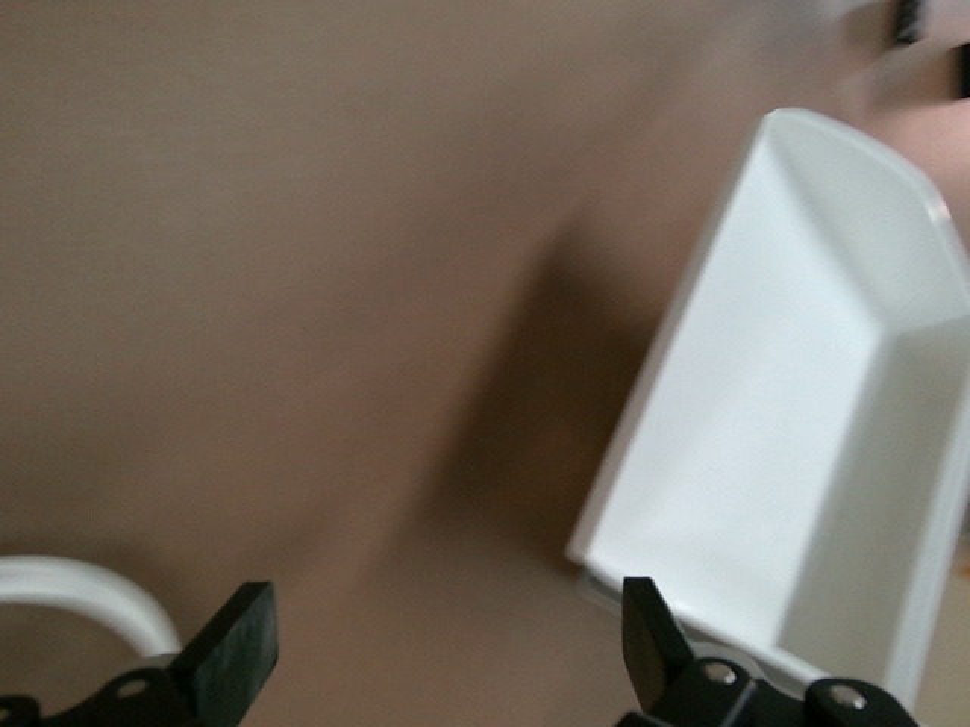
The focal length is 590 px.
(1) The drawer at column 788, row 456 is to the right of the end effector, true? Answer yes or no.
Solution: Yes
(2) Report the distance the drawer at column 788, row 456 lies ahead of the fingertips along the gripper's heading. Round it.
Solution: 0.21 metres
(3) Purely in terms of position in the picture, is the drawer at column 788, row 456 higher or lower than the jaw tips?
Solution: Higher
